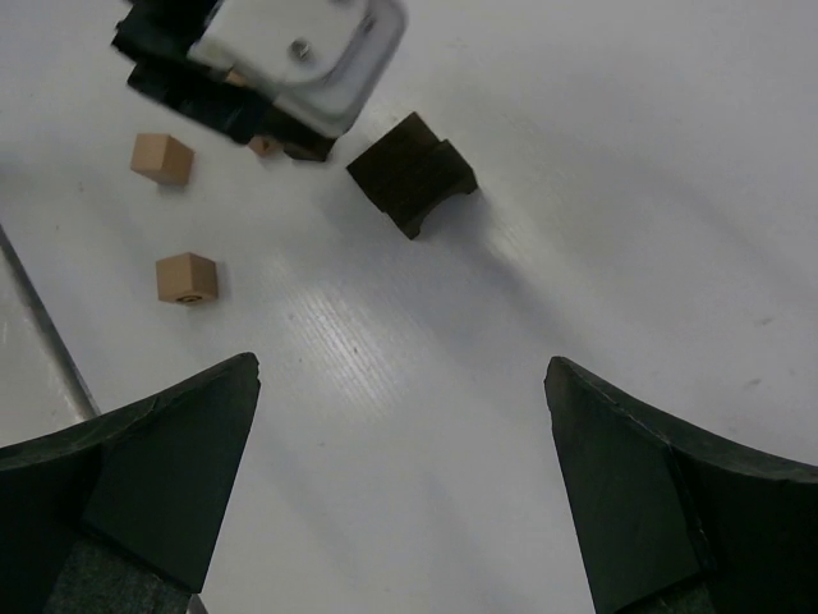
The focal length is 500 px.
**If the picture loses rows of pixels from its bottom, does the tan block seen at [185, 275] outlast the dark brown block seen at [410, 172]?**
no

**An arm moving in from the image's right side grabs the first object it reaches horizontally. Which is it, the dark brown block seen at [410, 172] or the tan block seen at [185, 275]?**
the dark brown block

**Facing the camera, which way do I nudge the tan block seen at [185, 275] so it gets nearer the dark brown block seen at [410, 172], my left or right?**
left

